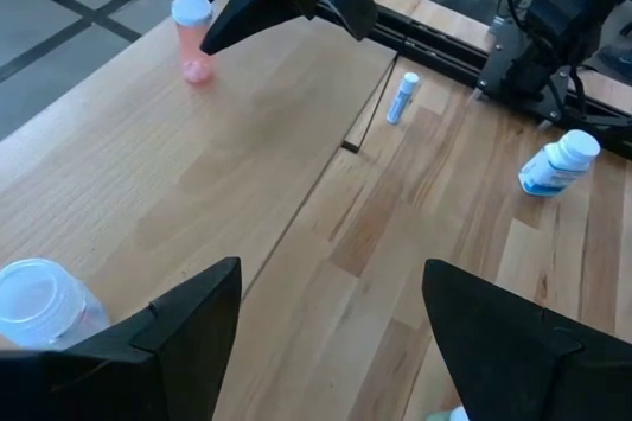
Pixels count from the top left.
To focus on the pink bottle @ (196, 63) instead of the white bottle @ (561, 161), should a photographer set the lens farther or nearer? Nearer.
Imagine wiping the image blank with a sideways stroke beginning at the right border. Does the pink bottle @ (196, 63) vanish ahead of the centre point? No.
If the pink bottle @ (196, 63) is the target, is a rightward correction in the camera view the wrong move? Yes.
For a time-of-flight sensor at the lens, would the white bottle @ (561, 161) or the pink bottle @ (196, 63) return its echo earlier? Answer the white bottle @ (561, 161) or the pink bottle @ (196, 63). The pink bottle.
